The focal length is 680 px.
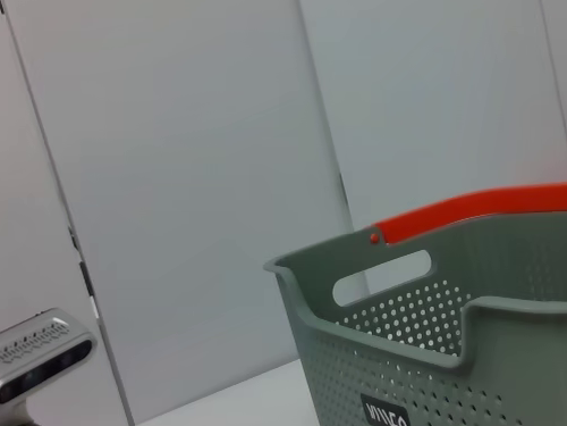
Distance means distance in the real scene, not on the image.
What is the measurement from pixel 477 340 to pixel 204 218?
1.966ft

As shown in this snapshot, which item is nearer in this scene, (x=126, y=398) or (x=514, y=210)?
(x=514, y=210)

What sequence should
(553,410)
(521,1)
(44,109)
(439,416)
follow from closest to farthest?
(553,410) < (439,416) < (521,1) < (44,109)

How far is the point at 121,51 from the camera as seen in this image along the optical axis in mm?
855

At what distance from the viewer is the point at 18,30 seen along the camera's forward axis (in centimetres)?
81.4

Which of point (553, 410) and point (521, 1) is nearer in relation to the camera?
point (553, 410)

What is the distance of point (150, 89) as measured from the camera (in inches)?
34.16

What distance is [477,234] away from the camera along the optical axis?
2.202 ft

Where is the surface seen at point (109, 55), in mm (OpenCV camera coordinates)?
(-212, -192, 850)

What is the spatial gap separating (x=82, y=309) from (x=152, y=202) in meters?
0.155

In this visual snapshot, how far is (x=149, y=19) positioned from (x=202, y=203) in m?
0.238

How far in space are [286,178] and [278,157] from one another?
0.031 m

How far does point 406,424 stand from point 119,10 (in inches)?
24.92

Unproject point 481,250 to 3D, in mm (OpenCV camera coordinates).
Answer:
(195, 37, 672)

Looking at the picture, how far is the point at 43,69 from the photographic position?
82.4 centimetres

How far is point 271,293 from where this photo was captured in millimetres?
936

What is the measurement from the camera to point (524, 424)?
0.331 metres

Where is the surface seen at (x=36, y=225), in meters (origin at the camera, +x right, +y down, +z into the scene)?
(-0.290, 0.015, 0.825)

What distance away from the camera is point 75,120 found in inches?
32.97

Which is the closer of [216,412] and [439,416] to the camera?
[439,416]

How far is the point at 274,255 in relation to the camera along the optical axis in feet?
3.071

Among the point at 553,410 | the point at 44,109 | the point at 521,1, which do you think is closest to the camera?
the point at 553,410

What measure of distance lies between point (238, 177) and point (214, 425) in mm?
315
